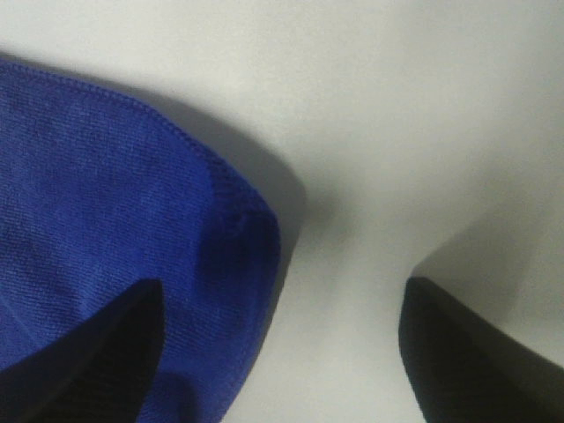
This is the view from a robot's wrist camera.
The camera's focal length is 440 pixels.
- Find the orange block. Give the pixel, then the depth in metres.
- I don't see the orange block anywhere in the frame.
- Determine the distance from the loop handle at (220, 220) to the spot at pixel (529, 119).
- I can't tell, because I don't see any loop handle.
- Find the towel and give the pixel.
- (106, 176)
